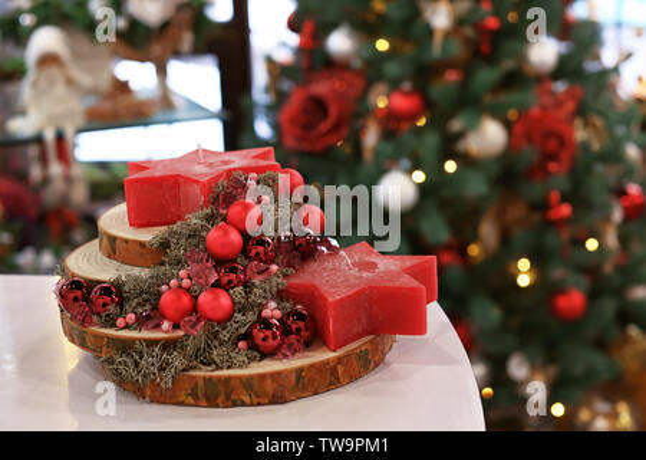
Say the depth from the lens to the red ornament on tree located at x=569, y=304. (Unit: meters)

1.74 meters.

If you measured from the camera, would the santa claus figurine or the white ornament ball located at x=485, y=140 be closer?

The white ornament ball.

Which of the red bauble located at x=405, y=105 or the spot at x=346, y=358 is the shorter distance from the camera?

The spot at x=346, y=358.

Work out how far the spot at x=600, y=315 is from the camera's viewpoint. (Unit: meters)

1.77 meters.

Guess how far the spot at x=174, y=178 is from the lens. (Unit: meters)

1.22 meters.

